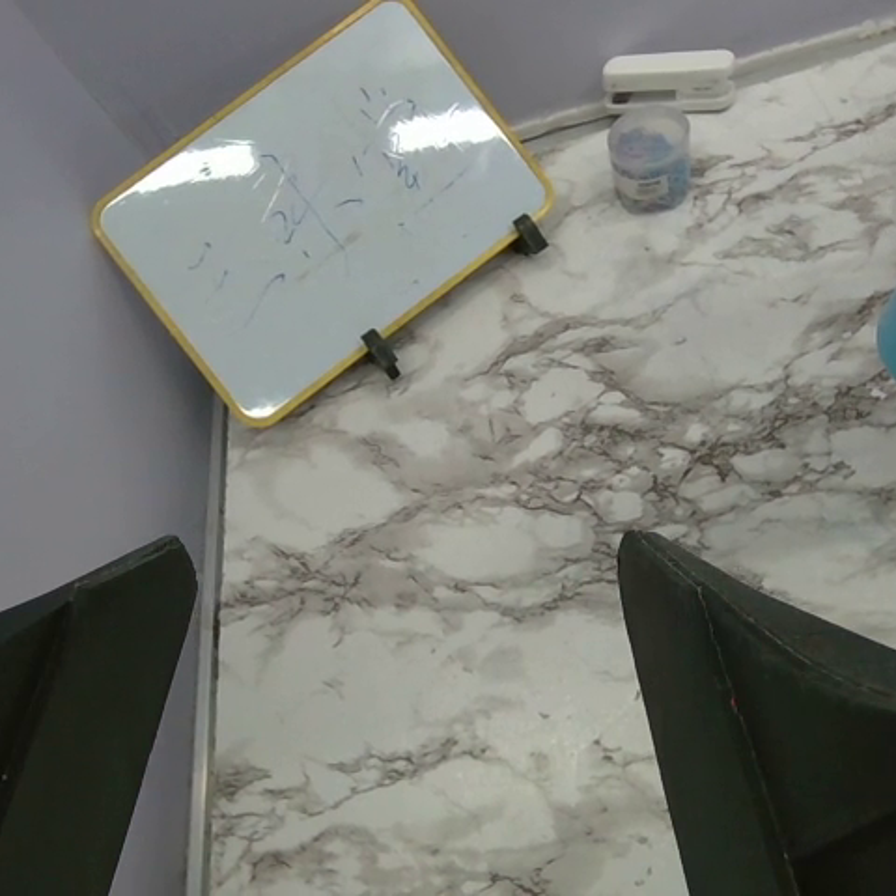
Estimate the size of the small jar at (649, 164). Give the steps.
Actual size ≈ 7.7 cm
Edges: (649, 105), (649, 211)
Size in pixels = 211 − 105 = 106 px
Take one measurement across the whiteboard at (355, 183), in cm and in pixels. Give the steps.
Actual size ≈ 29.6 cm
Edges: (169, 326), (477, 91)
Size in pixels = √((477 − 169)² + (326 − 91)²) = 387 px
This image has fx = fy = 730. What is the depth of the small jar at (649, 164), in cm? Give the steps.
Distance = focal length × actual size ÷ size in pixels = 730 × 7.7 ÷ 106 = 53.0 cm
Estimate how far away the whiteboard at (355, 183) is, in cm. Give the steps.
Distance = focal length × actual size ÷ size in pixels = 730 × 29.6 ÷ 387 = 55.8 cm
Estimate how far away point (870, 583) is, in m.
0.409
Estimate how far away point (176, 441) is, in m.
0.583
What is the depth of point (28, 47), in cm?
52.5
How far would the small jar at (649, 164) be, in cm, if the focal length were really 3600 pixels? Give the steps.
Distance = focal length × actual size ÷ size in pixels = 3600 × 7.7 ÷ 106 = 261.5 cm
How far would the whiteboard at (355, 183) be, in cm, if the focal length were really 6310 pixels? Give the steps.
Distance = focal length × actual size ÷ size in pixels = 6310 × 29.6 ÷ 387 = 482.6 cm
